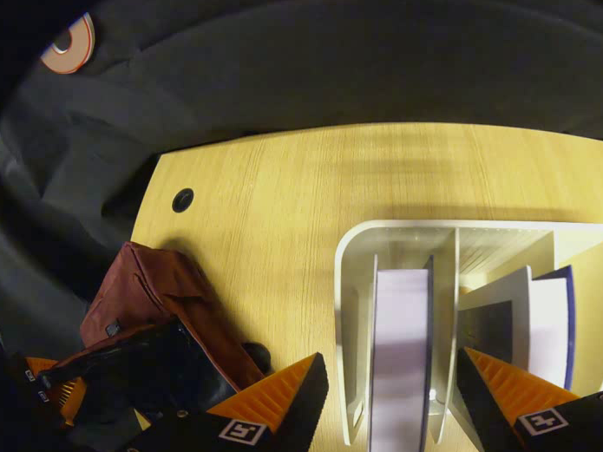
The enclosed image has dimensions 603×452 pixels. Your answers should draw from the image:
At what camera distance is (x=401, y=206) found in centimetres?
37.9

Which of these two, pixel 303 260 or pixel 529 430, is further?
pixel 303 260

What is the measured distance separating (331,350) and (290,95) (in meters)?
0.394

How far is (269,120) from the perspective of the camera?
1.401ft

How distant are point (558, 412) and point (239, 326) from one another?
15.90 inches

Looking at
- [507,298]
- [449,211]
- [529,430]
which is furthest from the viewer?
[449,211]

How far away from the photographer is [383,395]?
0.373 ft

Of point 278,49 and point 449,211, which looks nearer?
point 278,49

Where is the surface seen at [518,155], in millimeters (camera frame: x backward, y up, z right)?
(-345, 147, 353)

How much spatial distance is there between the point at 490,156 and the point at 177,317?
542 millimetres

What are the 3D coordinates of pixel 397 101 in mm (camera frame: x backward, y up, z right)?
(-336, 203, 122)

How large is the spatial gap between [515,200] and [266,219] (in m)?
0.393

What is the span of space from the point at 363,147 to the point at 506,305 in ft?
1.217

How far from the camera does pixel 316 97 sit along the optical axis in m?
0.349

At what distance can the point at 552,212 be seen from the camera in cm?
29.6

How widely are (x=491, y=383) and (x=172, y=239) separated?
53.6 cm

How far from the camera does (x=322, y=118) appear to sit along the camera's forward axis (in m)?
0.421

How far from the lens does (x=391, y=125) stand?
43.5cm

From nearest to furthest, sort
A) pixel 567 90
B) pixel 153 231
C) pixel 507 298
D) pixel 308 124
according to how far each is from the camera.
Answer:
pixel 507 298 → pixel 567 90 → pixel 308 124 → pixel 153 231

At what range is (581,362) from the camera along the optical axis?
5.26 inches

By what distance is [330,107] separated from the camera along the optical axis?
0.376 metres

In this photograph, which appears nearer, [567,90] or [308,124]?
[567,90]

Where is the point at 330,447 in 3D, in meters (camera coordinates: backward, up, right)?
(-0.270, -0.350, 0.009)
